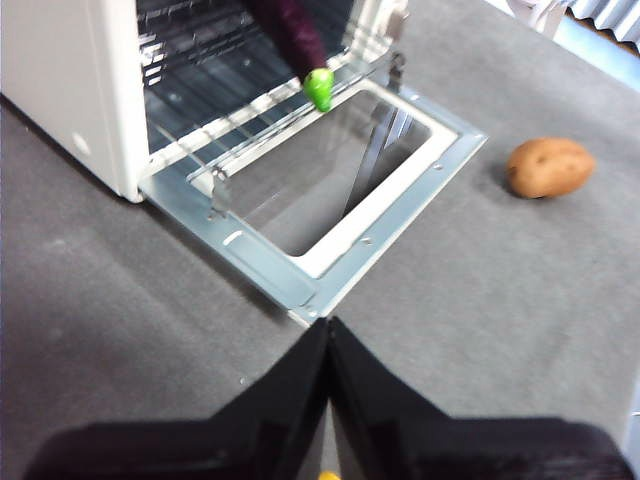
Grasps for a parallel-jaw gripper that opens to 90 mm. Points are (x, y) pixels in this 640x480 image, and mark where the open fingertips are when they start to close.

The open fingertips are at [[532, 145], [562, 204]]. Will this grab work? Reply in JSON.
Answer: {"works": true}

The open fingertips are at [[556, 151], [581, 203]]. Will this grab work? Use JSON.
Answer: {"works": true}

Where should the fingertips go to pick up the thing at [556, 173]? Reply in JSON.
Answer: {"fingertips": [[509, 146], [584, 193]]}

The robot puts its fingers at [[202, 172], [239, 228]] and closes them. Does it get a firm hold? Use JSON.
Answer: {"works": false, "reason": "blocked"}

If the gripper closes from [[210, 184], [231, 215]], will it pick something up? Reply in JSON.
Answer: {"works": false, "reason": "blocked"}

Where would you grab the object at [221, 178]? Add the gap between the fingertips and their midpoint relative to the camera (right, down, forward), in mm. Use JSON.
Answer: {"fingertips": [[205, 212], [234, 188]], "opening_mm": 31, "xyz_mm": [-75, -29, 320]}

